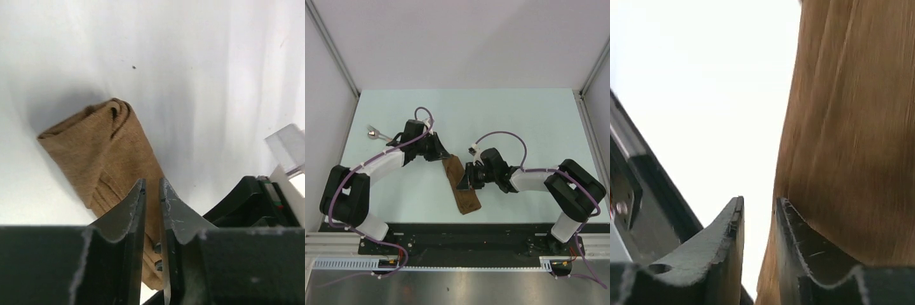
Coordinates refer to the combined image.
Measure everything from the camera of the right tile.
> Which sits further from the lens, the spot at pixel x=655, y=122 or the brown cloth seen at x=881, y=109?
the spot at pixel x=655, y=122
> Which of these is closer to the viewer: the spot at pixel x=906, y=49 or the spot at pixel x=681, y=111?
the spot at pixel x=906, y=49
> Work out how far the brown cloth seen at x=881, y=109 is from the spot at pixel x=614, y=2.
12.2 inches
